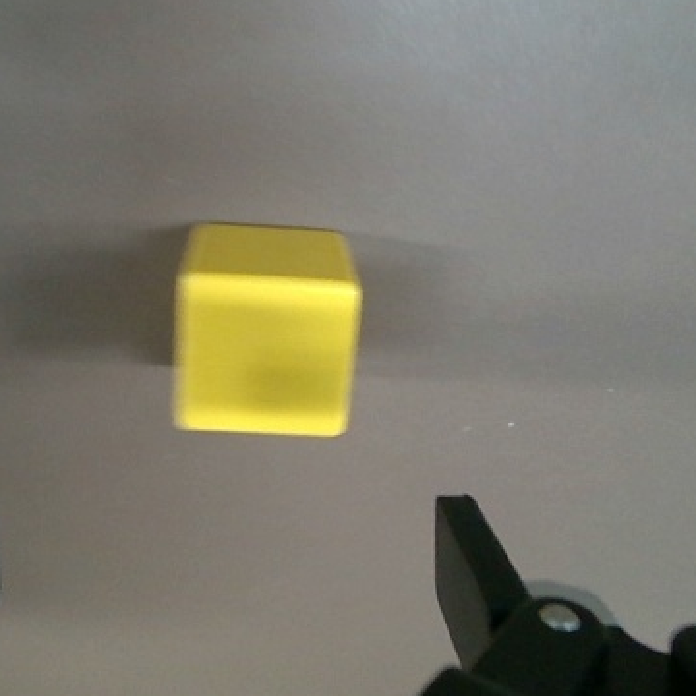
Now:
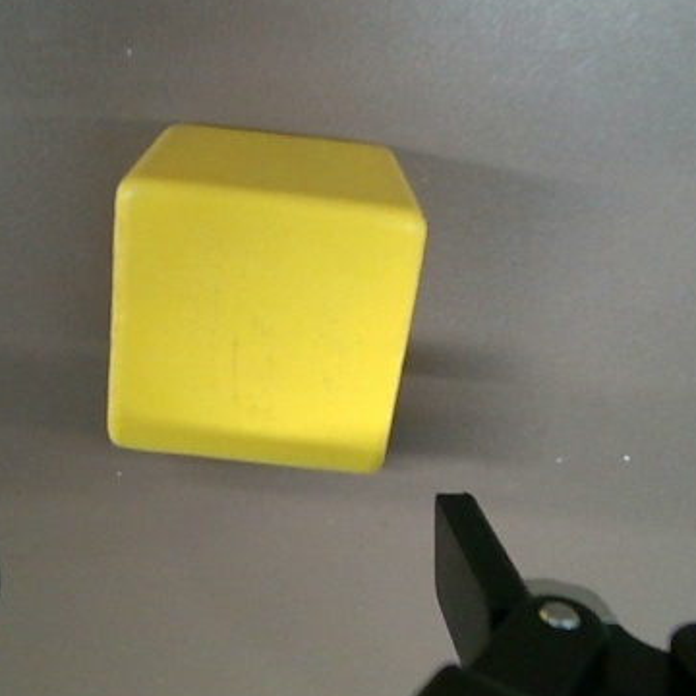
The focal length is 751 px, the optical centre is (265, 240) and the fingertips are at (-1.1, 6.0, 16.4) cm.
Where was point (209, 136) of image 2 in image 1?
[226, 233]
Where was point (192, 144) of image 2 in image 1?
[217, 242]
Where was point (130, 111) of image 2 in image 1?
[173, 215]
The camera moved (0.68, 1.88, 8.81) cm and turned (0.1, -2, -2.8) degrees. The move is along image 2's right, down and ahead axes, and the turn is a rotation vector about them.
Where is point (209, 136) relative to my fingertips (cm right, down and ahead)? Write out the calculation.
Same point in image 1: (226, 233)
Lens distortion: small
Corrected for the turn = (226, 233) rotated by (-0.1, 2, 2.8) degrees = (253, 233)
Disparity in y = 233 - 136 = 97 px
Pixels from centre = 233 - 240 = -7 px
Depth = (focal length × move down - pixels from centre × move ahead) / disparity = (751 × 1.88 - (-7) × 8.81) / 97 = (1411.88 - (-61.67)) / 97 = 1473.55 / 97 = 15.2 cm
Right of the camera = (x - centre x) × depth / focal length = (209 - 265) × 15.2 / 751 = -1.1 cm
Down from the camera = (y - centre y) × depth / focal length = (136 - 240) × 15.2 / 751 = -2.1 cm
Offset = (right, down, depth) - fingertips = (-1.1, -2.1, 15.2) - (-1.1, 6.0, 16.4) = (0.0, -8.1, -1.2) cm
Between the fingers? no
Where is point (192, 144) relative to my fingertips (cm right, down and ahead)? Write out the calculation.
Same point in image 1: (217, 242)
Lens distortion: small
Corrected for the turn = (217, 242) rotated by (-0.1, 2, 2.8) degrees = (243, 242)
Disparity in y = 242 - 144 = 98 px
Pixels from centre = 242 - 240 = 2 px
Depth = (focal length × move down - pixels from centre × move ahead) / disparity = (751 × 1.88 - 2 × 8.81) / 98 = (1411.88 - 17.62) / 98 = 1394.26 / 98 = 14.2 cm
Right of the camera = (x - centre x) × depth / focal length = (192 - 265) × 14.2 / 751 = -1.4 cm
Down from the camera = (y - centre y) × depth / focal length = (144 - 240) × 14.2 / 751 = -1.8 cm
Offset = (right, down, depth) - fingertips = (-1.4, -1.8, 14.2) - (-1.1, 6.0, 16.4) = (-0.3, -7.8, -2.2) cm
Between the fingers? no
